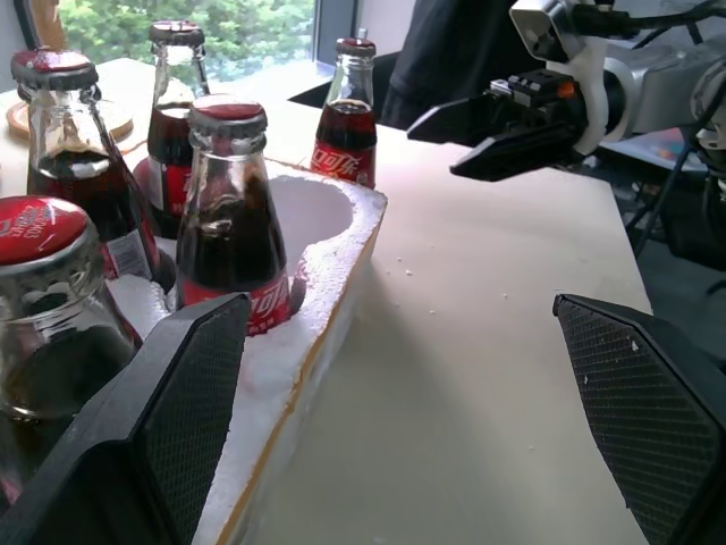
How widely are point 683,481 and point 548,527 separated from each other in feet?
0.70

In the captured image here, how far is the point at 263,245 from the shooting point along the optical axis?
0.19 metres

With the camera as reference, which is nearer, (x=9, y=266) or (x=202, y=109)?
(x=9, y=266)

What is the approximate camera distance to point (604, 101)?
0.28 m

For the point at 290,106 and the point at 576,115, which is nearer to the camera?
the point at 576,115

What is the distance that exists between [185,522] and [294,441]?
0.20m

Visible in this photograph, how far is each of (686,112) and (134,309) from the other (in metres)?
0.38

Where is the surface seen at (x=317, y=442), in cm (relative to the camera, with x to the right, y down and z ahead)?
(-2.7, 9.6, 25.7)

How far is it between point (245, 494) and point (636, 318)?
0.407 ft

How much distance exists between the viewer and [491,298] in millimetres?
384

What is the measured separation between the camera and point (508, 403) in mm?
299

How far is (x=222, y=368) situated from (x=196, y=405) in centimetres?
1.4

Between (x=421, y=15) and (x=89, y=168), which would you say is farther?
(x=421, y=15)

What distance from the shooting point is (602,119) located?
0.941 ft

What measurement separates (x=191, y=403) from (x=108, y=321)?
6.2 centimetres

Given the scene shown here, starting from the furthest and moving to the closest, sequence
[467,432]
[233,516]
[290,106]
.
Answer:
[290,106], [467,432], [233,516]

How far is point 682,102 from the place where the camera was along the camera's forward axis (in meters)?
0.31

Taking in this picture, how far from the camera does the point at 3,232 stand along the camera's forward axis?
9.5cm

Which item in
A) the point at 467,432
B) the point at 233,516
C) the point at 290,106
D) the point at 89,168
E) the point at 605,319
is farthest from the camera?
the point at 290,106

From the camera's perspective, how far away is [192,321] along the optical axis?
0.252ft

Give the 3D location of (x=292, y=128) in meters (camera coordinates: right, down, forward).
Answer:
(-0.095, -0.195, 0.591)

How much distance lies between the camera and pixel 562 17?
25.3 centimetres

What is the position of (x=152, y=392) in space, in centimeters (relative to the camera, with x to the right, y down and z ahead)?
(-2.9, 1.6, 6.1)
